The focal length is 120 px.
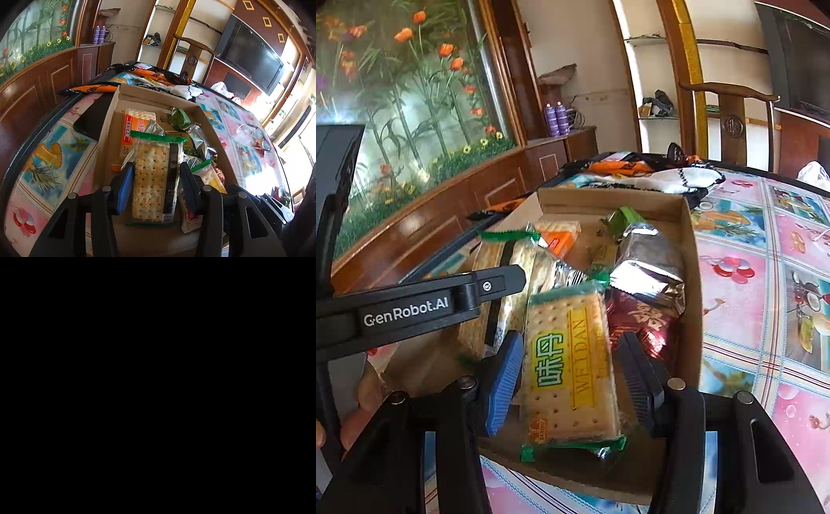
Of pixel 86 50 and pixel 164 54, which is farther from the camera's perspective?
pixel 164 54

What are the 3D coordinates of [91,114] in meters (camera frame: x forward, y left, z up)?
(0.208, 0.127, 0.035)

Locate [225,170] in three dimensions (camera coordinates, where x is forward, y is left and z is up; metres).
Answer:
(0.190, -0.124, -0.069)

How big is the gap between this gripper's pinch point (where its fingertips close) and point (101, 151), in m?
0.07

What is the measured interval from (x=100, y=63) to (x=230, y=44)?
1.55 meters

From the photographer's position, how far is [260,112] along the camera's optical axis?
1.65m

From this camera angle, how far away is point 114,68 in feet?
1.29

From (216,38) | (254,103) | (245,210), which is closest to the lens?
(245,210)

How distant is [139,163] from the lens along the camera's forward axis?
0.10 metres

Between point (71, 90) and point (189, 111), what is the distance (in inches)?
12.15

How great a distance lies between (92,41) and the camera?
2.939 ft

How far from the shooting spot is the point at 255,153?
0.31m

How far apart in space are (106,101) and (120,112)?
5.1cm

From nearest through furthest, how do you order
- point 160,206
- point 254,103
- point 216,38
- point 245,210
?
point 245,210 < point 160,206 < point 216,38 < point 254,103

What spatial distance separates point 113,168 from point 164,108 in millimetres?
195

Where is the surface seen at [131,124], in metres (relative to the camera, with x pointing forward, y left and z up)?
(0.189, 0.041, 0.014)

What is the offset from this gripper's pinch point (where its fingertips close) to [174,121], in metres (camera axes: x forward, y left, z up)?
(0.116, -0.035, 0.059)

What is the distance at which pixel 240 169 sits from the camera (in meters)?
0.23

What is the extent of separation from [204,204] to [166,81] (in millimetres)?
420

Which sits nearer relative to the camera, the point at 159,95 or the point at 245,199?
the point at 245,199

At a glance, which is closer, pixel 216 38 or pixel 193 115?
pixel 193 115

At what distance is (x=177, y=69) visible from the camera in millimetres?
1397

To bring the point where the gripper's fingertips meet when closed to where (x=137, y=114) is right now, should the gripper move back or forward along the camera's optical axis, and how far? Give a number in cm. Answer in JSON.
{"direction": "forward", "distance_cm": 8.0}

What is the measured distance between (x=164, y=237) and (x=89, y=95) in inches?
12.61

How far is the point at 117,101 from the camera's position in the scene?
256mm

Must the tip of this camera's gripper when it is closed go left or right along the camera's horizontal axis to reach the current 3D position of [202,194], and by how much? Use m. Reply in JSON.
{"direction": "right", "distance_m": 0.031}

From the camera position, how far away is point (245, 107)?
1.64 m
